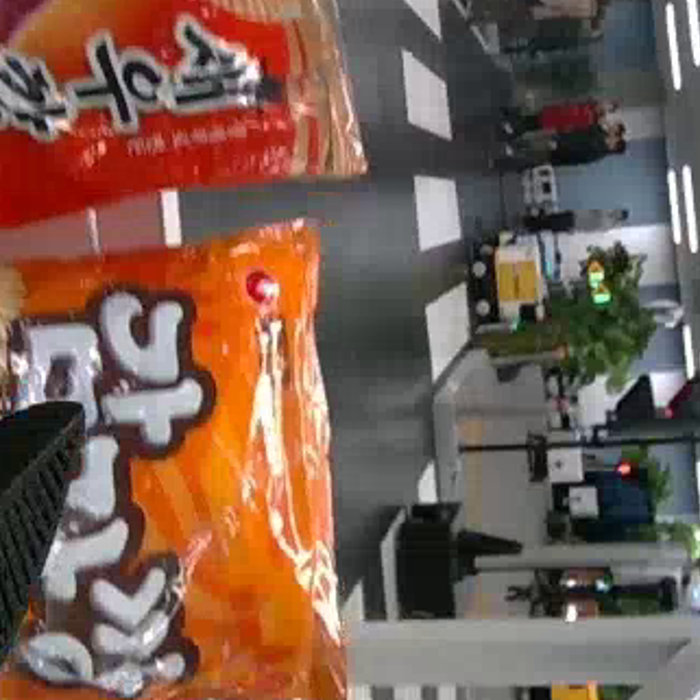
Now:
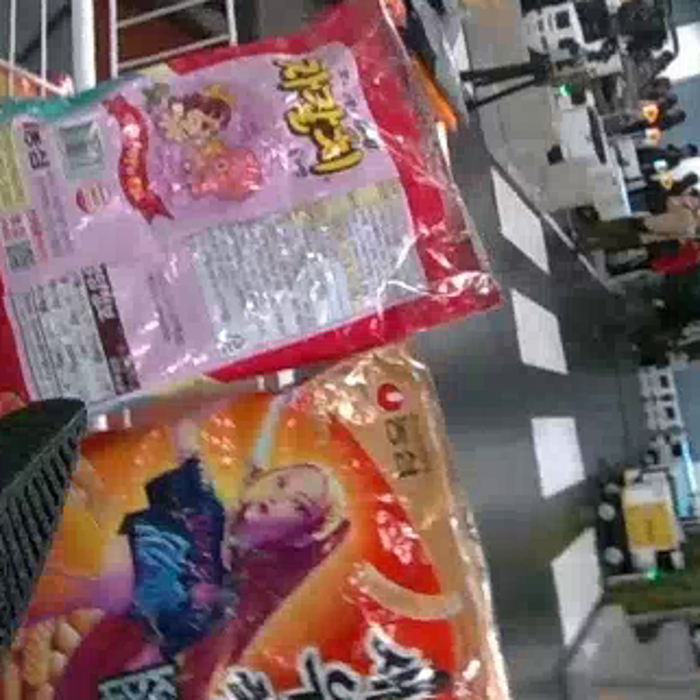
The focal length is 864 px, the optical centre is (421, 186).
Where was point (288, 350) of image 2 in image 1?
out of view
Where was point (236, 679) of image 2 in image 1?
[4, 64]
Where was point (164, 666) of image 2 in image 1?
out of view
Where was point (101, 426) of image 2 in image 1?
out of view
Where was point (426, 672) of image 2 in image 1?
[253, 73]
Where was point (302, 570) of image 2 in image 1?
out of view
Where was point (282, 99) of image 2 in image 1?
out of view
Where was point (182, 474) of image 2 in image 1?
out of view
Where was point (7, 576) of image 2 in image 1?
on the gripper
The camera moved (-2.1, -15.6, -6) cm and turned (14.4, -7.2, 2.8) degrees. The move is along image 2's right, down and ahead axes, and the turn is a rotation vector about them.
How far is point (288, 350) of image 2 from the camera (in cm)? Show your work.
Match in image 1: out of view, so can't triangulate
Depth by eye ≈ 38.0 cm
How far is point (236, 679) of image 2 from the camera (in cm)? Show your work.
Match in image 1: (4, 64)
Lens distortion: too large to triangulate
Depth by eye ≈ 33.0 cm
